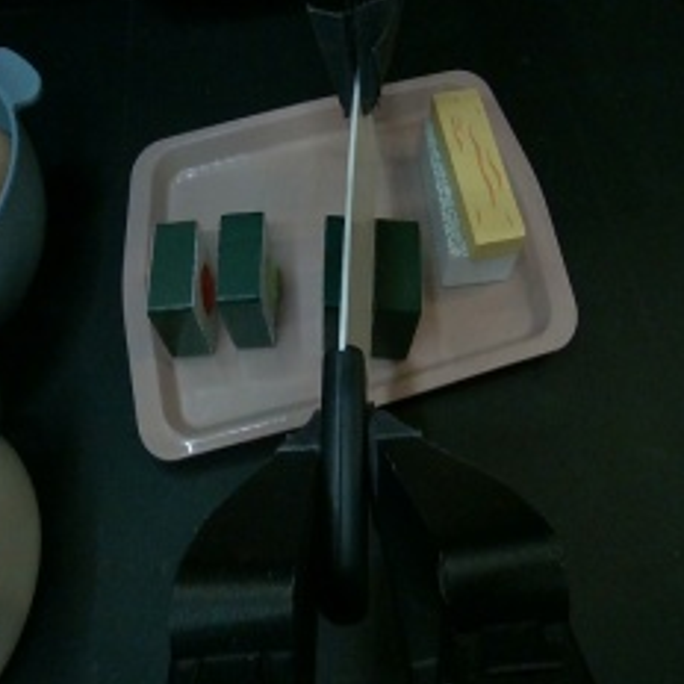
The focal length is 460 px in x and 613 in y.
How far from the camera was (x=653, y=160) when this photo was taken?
323 millimetres

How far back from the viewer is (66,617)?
227 millimetres

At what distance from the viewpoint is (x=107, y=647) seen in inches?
8.78

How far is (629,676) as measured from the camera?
0.716ft

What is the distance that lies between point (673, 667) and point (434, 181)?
0.754 feet

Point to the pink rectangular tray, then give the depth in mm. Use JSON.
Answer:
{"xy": [193, 420], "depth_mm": 262}

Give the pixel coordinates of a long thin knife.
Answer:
[361,237]

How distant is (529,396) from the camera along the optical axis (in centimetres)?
26.7

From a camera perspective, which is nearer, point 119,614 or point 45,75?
point 119,614

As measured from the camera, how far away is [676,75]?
349mm

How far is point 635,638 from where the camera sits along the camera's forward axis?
0.735 feet

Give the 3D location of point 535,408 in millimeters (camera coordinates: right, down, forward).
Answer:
(110, 28, 264)

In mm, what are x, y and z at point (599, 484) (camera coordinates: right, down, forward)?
(140, 58, 249)

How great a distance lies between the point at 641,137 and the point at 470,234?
0.545ft

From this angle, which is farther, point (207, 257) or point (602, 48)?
point (602, 48)

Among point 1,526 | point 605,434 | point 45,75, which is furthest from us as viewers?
point 45,75

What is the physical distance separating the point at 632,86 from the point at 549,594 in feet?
1.222

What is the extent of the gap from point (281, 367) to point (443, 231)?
0.115m

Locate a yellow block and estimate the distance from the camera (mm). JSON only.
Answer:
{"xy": [473, 169], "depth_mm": 277}

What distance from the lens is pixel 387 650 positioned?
0.731 ft
